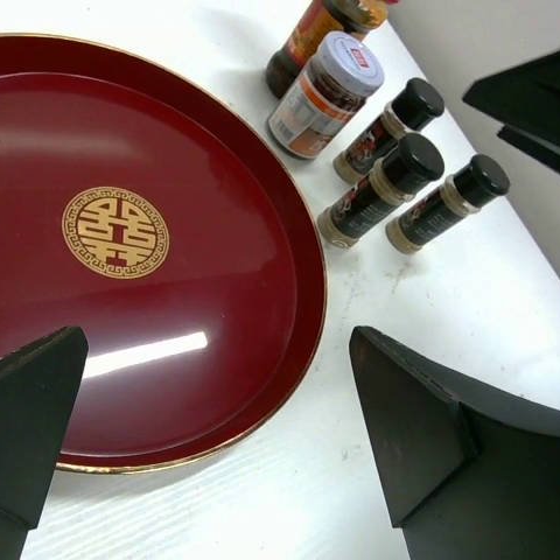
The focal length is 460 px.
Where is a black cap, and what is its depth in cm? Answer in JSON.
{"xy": [419, 104], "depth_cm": 37.4}
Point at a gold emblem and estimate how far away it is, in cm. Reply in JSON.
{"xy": [116, 232], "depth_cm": 29.6}
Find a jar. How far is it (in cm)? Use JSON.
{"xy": [336, 82], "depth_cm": 36.1}
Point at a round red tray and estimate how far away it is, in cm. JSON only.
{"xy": [56, 183], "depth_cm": 29.2}
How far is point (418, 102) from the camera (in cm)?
37.3
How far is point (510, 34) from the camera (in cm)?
62.5
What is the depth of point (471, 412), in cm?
7.7
